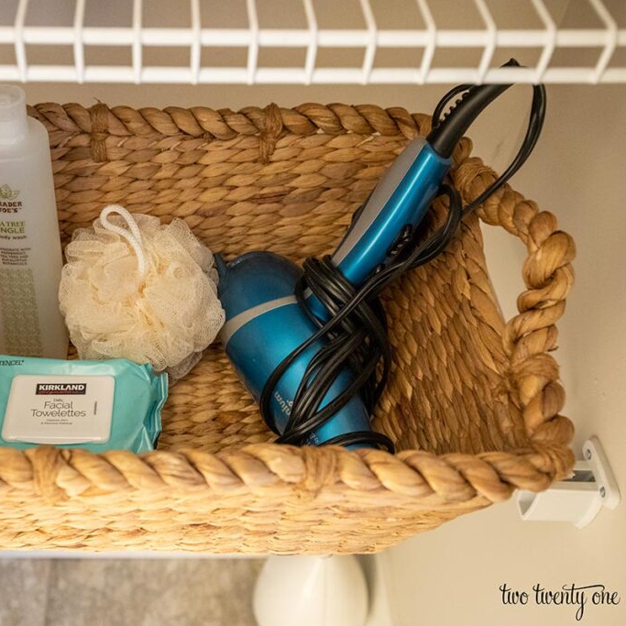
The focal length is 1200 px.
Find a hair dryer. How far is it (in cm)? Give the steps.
Location: (356, 258)
Endpoints: (261, 406), (509, 63)
Apparent span = √((509 - 261)² + (406 - 63)²) = 423 px
Actual span ≈ 30.6 cm
Distance from the camera = focal length × actual span / apparent span = 1200 × 30.6 / 423 = 86.8 cm
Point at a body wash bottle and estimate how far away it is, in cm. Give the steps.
Location: (16, 228)
Endpoints: (1, 85), (31, 356)
Apparent span = √((31 - 1)² + (356 - 85)²) = 273 px
Actual span ≈ 19.7 cm
Distance from the camera = focal length × actual span / apparent span = 1200 × 19.7 / 273 = 86.6 cm
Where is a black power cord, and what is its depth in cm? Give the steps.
Location: (366, 313)
Endpoints: (279, 442), (535, 84)
Apparent span = √((535 - 279)² + (442 - 84)²) = 440 px
Actual span ≈ 31.6 cm
Distance from the camera = focal length × actual span / apparent span = 1200 × 31.6 / 440 = 86.2 cm
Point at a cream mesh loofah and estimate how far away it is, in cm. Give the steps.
Location: (140, 292)
Endpoints: (71, 242), (209, 344)
Apparent span = √((209 - 71)² + (344 - 242)²) = 172 px
Actual span ≈ 12.9 cm
Distance from the camera = focal length × actual span / apparent span = 1200 × 12.9 / 172 = 90.0 cm
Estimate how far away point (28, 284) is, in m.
0.900
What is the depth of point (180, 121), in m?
0.893
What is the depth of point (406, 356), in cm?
91.7
